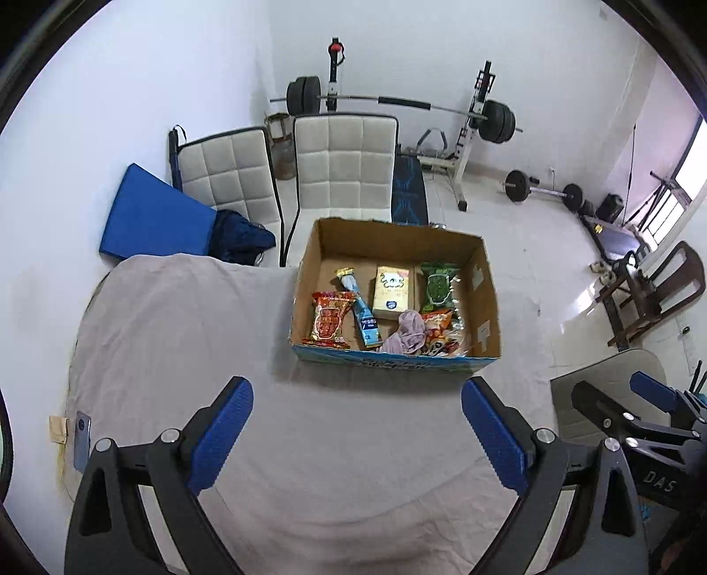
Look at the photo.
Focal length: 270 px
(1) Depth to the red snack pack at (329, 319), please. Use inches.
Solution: It's roughly 19in from the lens.
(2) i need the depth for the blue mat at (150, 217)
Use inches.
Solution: Estimated at 25in.
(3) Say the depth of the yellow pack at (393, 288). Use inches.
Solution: I'd say 20in.
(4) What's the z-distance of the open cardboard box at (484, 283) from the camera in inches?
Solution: Maybe 19in.
